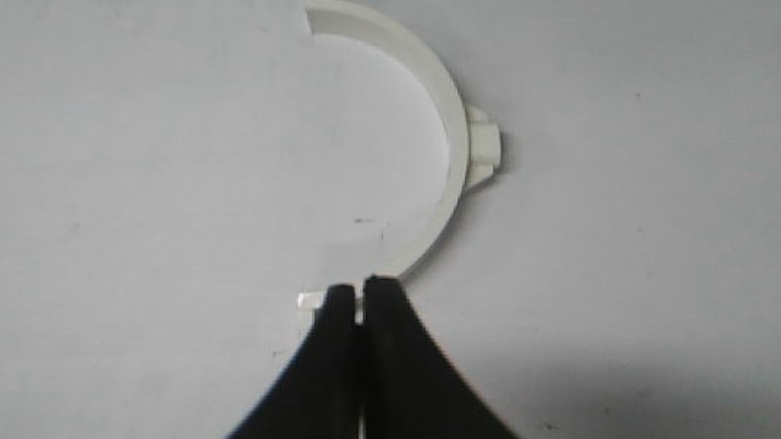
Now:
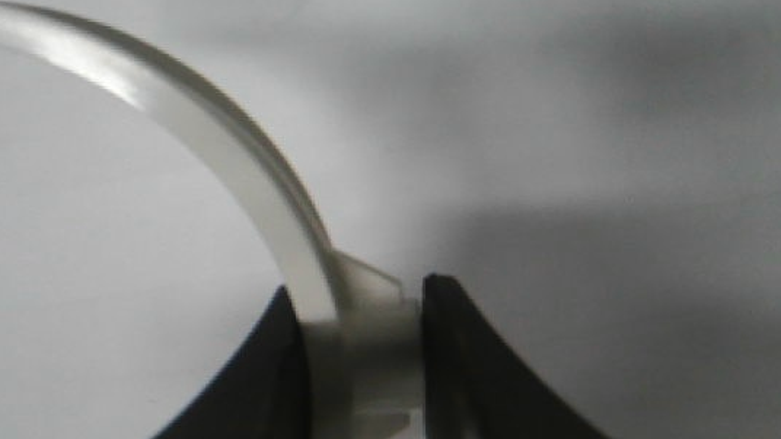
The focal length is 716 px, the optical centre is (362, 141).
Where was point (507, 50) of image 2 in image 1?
[161, 44]
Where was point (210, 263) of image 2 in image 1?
out of view
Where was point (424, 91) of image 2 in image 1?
[106, 62]
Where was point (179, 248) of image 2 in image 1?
out of view
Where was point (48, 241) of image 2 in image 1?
out of view
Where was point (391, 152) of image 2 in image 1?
[77, 95]
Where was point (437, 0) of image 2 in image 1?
[126, 13]
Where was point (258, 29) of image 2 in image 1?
[14, 18]
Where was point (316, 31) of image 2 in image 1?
[49, 22]
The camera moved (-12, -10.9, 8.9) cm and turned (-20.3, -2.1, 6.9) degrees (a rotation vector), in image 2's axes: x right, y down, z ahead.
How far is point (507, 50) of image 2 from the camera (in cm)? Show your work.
Same point in image 1: (161, 44)
Lens distortion: small
Without the rotation = (161, 44) rotated by (20.3, 2.1, -6.9) degrees = (140, -209)
Disparity in x = 140 − 507 = -367 px
Pixels from centre = 140 − 362 = -222 px
Depth = (focal length × move right − pixels from centre × move ahead) ÷ disparity = (716 × (-12) − (-222) × 8.9) ÷ (-367) = (-8592 − (-1975.8)) ÷ (-367) = -6616.2 ÷ (-367) = 18.0 cm
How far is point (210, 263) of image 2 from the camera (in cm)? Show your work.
Same point in image 1: out of view, so can't triangulate
Depth by eye ≈ 18.9 cm
